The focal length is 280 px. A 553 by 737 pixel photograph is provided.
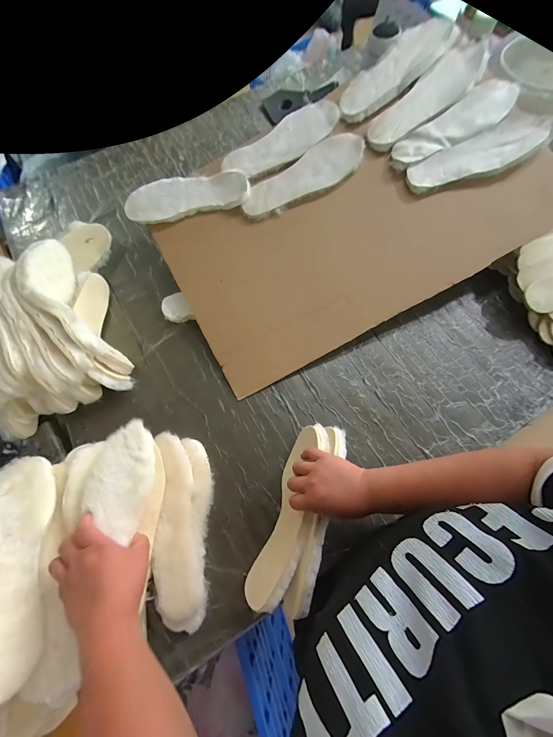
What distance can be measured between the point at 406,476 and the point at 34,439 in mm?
668

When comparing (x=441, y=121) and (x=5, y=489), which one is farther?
(x=441, y=121)

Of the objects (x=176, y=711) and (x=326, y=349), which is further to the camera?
(x=326, y=349)

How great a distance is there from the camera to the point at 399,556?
9.69 inches

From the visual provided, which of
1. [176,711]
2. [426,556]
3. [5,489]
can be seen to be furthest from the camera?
[5,489]

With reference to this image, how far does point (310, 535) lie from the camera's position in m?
0.412

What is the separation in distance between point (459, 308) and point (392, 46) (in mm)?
537

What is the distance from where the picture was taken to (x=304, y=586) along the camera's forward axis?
39.4 centimetres

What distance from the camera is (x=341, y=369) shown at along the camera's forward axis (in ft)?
1.904

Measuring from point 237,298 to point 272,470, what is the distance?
1.149ft

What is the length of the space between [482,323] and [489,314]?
23 mm

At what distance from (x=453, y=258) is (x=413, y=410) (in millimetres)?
306

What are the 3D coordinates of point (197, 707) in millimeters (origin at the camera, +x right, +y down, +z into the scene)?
(-214, 917, 762)

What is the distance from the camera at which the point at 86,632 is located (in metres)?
0.293

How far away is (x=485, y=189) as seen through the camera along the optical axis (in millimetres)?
536

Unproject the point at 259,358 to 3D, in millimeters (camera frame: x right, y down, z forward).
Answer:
(-36, -20, 593)

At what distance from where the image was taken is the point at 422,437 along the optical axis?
51.9 centimetres

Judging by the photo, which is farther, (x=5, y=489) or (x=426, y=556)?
(x=5, y=489)

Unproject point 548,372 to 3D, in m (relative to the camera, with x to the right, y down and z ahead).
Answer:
(0.528, 0.007, 0.548)

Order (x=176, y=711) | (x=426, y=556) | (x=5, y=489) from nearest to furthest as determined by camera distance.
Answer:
(x=426, y=556) < (x=176, y=711) < (x=5, y=489)

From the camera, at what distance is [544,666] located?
149 mm

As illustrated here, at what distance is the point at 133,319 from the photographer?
0.641m

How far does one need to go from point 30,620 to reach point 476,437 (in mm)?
712
